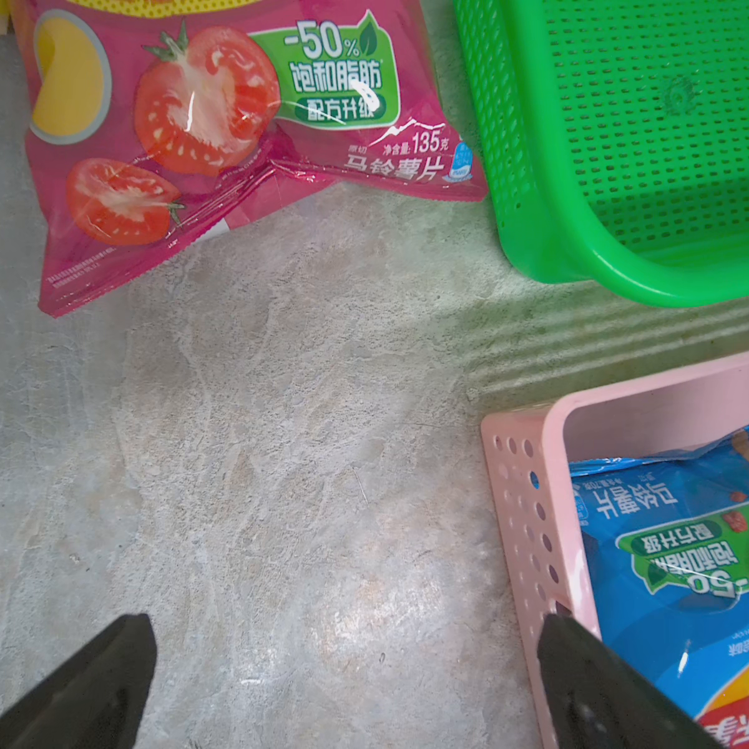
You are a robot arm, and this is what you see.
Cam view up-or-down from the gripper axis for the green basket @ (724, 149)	Up
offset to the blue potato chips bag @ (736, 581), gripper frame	17.5 cm right, 6.9 cm down, 6.9 cm forward
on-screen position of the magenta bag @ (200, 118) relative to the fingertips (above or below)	Above
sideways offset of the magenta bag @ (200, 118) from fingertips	5.4 cm left
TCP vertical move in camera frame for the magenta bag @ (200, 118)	Up
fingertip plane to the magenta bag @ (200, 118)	11.4 cm
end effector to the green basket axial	27.6 cm
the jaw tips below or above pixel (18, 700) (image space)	Above
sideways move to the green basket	26.7 cm right
